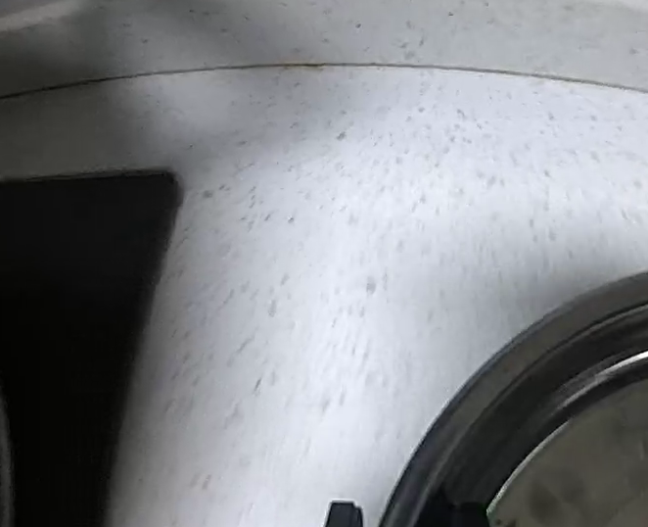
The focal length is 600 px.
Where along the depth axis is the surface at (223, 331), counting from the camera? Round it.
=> 23cm.
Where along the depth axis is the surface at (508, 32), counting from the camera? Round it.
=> 24cm.
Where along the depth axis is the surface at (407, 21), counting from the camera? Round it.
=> 25cm.
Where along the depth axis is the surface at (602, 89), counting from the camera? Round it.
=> 25cm.
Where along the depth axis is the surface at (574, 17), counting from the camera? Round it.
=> 22cm.
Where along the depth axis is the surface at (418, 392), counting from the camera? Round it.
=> 21cm.
